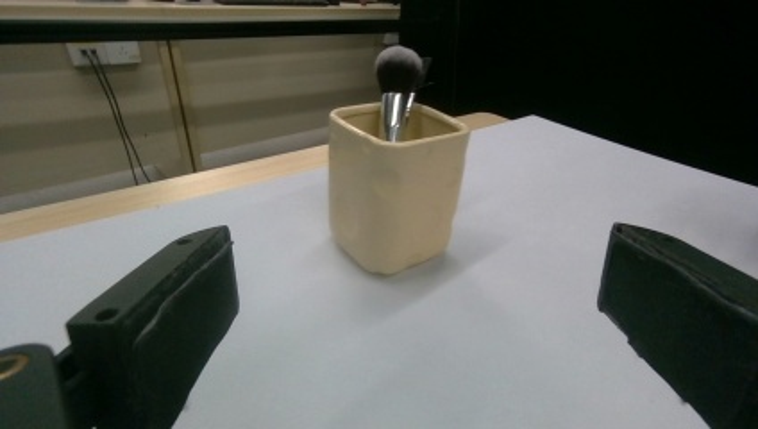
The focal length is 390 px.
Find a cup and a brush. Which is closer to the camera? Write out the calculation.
Cup: at (397, 185), depth ≈ 24.6 cm
Brush: at (395, 84), depth ≈ 29.0 cm
Comparison: 24.6 < 29.0
Closer to the camera: cup
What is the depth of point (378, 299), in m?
0.27
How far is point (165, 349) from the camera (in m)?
0.06
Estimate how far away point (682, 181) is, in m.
0.48
